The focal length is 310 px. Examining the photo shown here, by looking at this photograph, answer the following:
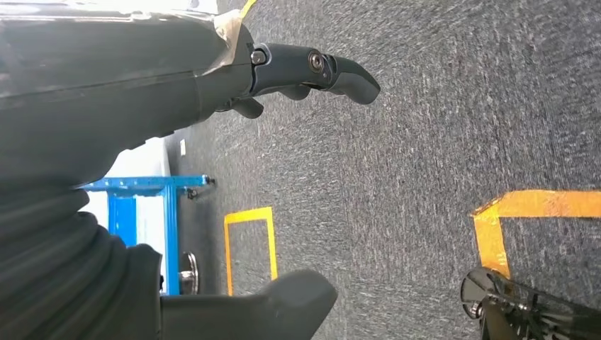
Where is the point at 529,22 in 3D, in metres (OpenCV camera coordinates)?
(0.342, -0.218, 0.453)

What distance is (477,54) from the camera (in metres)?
0.507

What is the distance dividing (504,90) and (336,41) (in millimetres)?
400

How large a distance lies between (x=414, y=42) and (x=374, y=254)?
45.0 centimetres

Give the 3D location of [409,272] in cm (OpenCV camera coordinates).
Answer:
(21.8, 21.1, 61.2)

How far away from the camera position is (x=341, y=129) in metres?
0.742

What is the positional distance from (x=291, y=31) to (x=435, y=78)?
1.568ft

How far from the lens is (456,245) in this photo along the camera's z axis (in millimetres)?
542

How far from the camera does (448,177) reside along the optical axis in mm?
548

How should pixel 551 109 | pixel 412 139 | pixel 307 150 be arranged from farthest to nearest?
pixel 307 150 > pixel 412 139 > pixel 551 109

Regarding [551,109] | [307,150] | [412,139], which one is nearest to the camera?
[551,109]

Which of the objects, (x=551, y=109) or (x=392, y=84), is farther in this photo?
(x=392, y=84)

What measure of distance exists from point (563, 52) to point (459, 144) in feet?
0.608

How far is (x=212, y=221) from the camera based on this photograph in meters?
1.314

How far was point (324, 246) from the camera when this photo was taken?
0.796 m

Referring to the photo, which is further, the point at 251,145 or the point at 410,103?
the point at 251,145

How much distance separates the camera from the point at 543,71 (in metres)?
0.441

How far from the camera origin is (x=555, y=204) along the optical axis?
434 mm

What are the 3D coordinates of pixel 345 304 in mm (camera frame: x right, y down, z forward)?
(109, 334, 744)

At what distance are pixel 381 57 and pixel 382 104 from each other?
100 millimetres

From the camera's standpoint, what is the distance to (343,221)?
0.743 m

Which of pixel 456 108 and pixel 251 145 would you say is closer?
pixel 456 108

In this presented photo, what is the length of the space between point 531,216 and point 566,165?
87 millimetres
